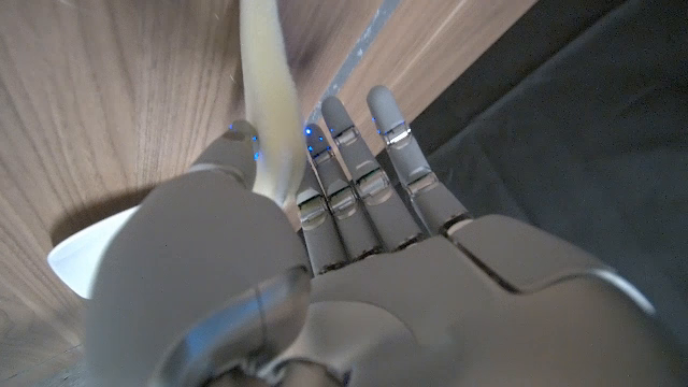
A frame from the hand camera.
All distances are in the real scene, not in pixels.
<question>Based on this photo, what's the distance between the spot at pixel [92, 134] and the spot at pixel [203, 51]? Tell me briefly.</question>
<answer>They're about 8.7 centimetres apart.</answer>
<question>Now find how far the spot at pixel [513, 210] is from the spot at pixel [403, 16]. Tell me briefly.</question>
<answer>About 34.0 centimetres.</answer>
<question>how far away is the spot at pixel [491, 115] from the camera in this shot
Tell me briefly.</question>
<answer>I'd say 39.9 centimetres.</answer>
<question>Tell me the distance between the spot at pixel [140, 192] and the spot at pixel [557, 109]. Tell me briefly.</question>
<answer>Estimated: 53.8 centimetres.</answer>
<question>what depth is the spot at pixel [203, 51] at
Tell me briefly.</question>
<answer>I'd say 14.7 centimetres.</answer>
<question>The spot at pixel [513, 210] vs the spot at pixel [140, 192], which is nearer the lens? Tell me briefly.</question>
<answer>The spot at pixel [140, 192] sits closer.</answer>
